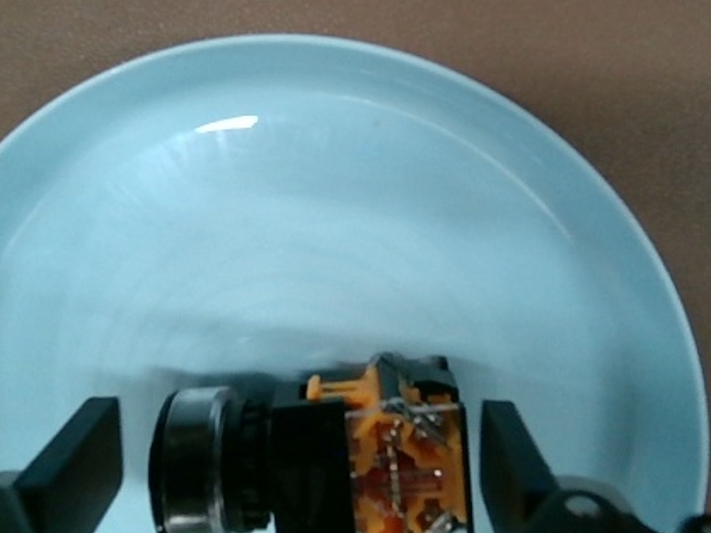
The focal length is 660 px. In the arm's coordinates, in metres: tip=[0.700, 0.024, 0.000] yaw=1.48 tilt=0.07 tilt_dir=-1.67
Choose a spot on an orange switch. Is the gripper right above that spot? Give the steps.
Orange switch: at (336, 477)
Where the gripper would land: (299, 440)
Offset right in the image: about 0.012 m
Offset up in the image: about 0.005 m, ignoring height (the point only appears below the landing spot because of the viewpoint)
Image right, in the arm's axes = (cos(yaw), sin(yaw)) = (cos(1.48), sin(1.48)) = (0.091, 0.996)
Image up, in the arm's axes = (-sin(yaw), cos(yaw)) = (-0.996, 0.091)
Move = offset right * image right + offset up * image up = 0.012 * (0.091, 0.996) + 0.005 * (-0.996, 0.091) = (-0.004, 0.012) m
Goal = tip + move = (0.700, 0.024) + (-0.004, 0.012) = (0.696, 0.036) m
Length of the move = sqrt((-0.004)^2 + 0.012^2) = 0.013 m
Lined up (within 0.02 m)? 0.013 < 0.02, so yes
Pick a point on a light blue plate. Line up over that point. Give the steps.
Light blue plate: at (304, 218)
Where the gripper would land: (299, 440)
Offset right in the image: about 0.003 m
Offset up in the image: about 0.056 m
Image right, in the arm's axes = (cos(yaw), sin(yaw)) = (cos(1.48), sin(1.48)) = (0.091, 0.996)
Image up, in the arm's axes = (-sin(yaw), cos(yaw)) = (-0.996, 0.091)
Move = offset right * image right + offset up * image up = 0.003 * (0.091, 0.996) + 0.056 * (-0.996, 0.091) = (-0.056, 0.008) m
Goal = tip + move = (0.700, 0.024) + (-0.056, 0.008) = (0.644, 0.032) m
Length of the move = sqrt((-0.056)^2 + 0.008^2) = 0.057 m
Lined up before moving (within 0.02 m)? 0.057 >= 0.02, so no
